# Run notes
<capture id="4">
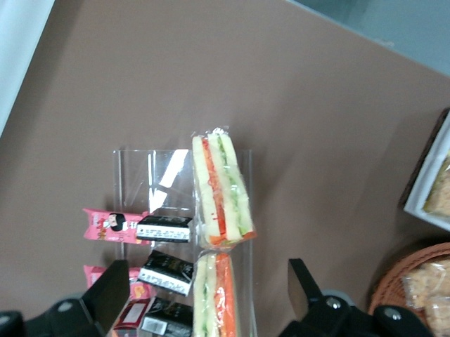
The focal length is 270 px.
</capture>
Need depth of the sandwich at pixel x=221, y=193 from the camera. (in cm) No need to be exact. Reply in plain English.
It's about 28 cm away.

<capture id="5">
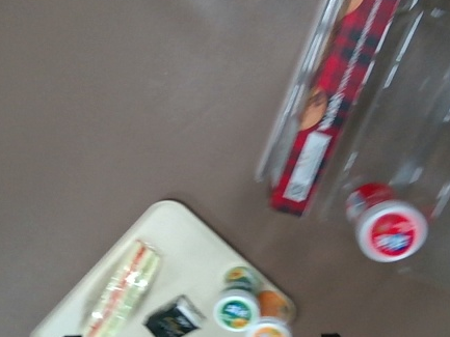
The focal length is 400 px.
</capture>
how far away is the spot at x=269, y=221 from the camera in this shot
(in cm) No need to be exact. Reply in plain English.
Looks like 55 cm.

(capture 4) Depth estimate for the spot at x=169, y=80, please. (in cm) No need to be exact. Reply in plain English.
Around 50 cm.

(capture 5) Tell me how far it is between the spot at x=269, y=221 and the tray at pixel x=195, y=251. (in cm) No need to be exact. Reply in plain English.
Somewhere around 12 cm.

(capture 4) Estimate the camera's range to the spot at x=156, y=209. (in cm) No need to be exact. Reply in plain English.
Approximately 52 cm.

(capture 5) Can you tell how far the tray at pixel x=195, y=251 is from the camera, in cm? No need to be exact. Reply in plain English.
Close to 57 cm.

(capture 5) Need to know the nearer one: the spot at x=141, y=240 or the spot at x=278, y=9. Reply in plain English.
The spot at x=278, y=9 is closer.

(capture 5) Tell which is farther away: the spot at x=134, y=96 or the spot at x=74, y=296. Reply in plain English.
The spot at x=74, y=296 lies farther out.

